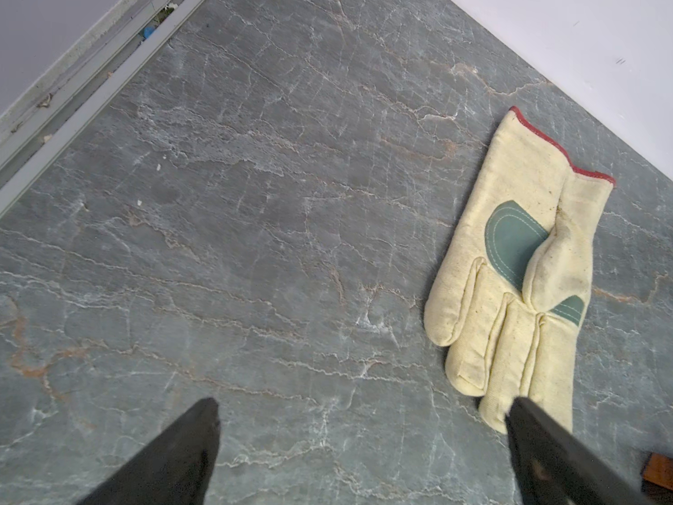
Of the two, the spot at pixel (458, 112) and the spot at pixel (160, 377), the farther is the spot at pixel (458, 112).
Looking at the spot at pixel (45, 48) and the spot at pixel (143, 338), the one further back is the spot at pixel (45, 48).
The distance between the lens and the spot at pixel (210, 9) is 22.9 centimetres.
